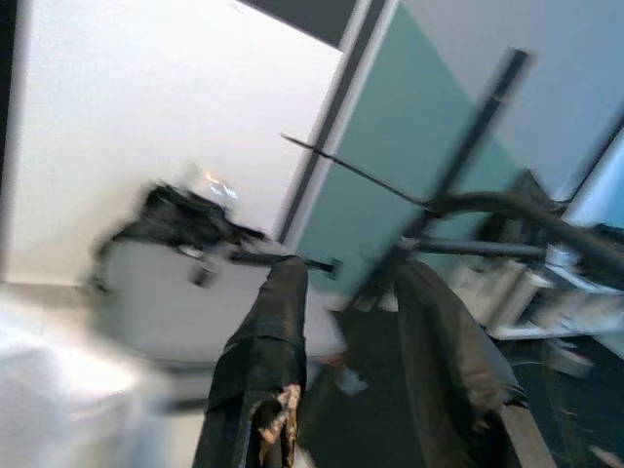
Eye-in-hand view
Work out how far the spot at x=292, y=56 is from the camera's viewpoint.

1126 millimetres

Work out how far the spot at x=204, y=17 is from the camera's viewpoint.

982 millimetres

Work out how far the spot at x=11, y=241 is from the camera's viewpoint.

1039 millimetres

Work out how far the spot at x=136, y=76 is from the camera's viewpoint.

980 millimetres

